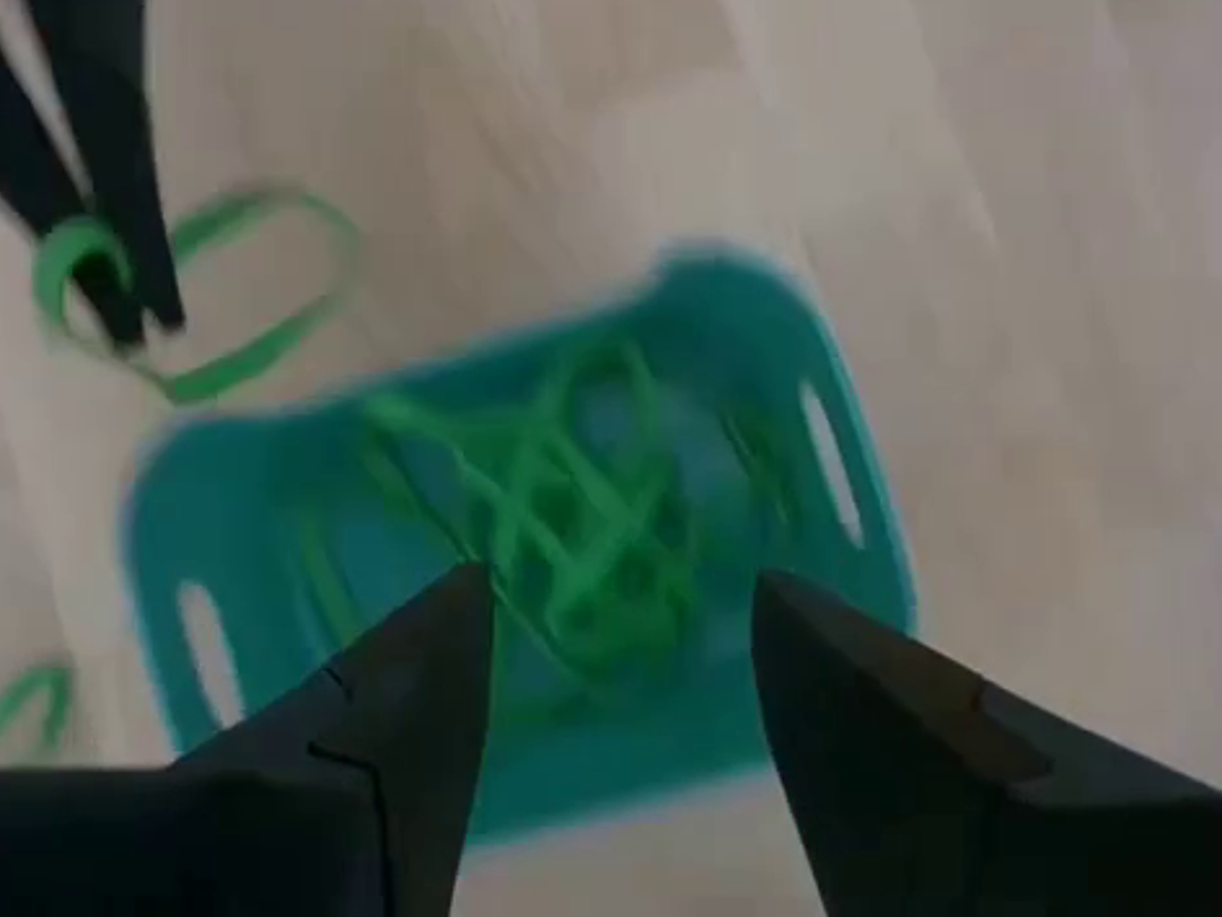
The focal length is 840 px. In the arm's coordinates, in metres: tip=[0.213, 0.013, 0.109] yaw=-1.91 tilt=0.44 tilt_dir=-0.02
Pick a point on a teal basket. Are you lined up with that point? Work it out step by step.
Teal basket: pixel (234, 485)
Going straight down, the gripper lands at: (657, 553)
Error right in the image ≈ -0.103 m
Error up in the image ≈ 0.016 m
Image right, in the arm's axes = (cos(yaw), sin(yaw)) = (cos(-1.91), sin(-1.91)) = (-0.333, -0.943)
Image up, in the arm's axes = (-sin(yaw), cos(yaw)) = (0.943, -0.333)
Move = error right × image right + error up × image up = -0.103 × (-0.333, -0.943) + 0.016 × (0.943, -0.333) = (0.049, 0.092) m
Target = tip + move = (0.213, 0.013) + (0.049, 0.092) = (0.262, 0.105) m
Length of the move = √(0.049² + 0.092²) = 0.104 m
Lined up (within 0.02 m)? 0.104 ≥ 0.02, so no
